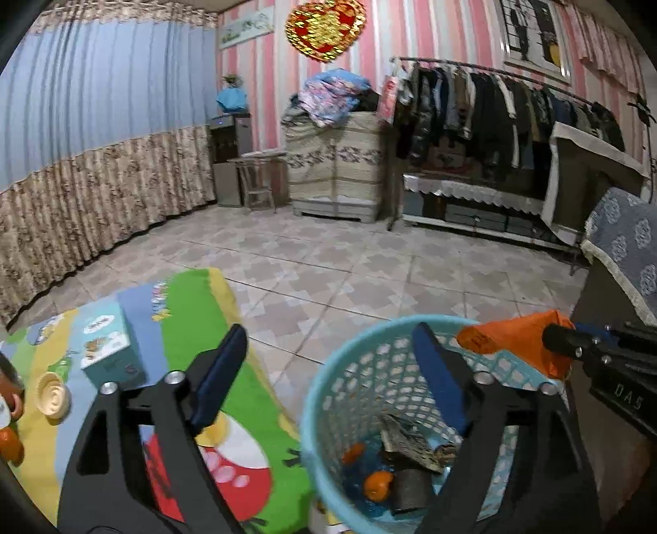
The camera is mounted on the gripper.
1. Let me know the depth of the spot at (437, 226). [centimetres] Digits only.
190
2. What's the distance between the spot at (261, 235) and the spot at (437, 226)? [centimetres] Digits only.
137
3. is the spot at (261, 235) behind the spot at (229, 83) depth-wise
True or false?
false
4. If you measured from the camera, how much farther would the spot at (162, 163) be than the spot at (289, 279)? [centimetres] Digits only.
74
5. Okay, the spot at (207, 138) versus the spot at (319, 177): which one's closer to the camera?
spot at (319, 177)
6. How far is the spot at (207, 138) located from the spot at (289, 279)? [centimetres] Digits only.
221
